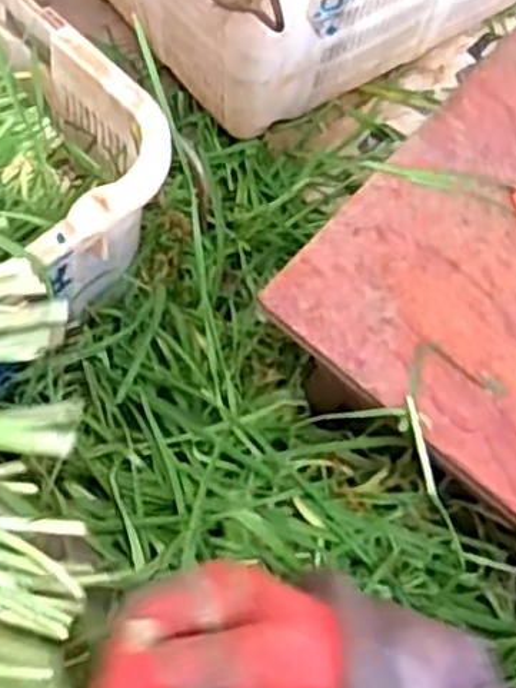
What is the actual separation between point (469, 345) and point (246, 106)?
1.846ft

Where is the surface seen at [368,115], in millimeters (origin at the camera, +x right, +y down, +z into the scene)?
(146, -312, 1210)

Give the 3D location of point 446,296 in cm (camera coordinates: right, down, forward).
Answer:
(13.4, -3.8, 67.7)

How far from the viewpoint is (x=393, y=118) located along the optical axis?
3.952 ft

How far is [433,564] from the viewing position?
69.7 centimetres

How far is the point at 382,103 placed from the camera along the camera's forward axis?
122.9cm

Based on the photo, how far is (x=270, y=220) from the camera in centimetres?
106.2

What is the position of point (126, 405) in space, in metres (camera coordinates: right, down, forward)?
(-0.112, 0.050, 0.750)

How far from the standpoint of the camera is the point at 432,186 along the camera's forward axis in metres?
0.716

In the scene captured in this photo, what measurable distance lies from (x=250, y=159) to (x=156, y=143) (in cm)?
45.7

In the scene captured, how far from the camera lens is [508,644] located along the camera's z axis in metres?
0.719

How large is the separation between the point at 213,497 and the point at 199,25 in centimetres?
62.5

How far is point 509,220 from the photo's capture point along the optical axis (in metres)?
0.711

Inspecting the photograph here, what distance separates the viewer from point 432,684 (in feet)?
1.233

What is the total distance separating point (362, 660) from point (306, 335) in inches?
12.38

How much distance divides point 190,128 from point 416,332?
63.5 centimetres

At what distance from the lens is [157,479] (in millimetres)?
695

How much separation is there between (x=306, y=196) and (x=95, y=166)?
0.373 metres
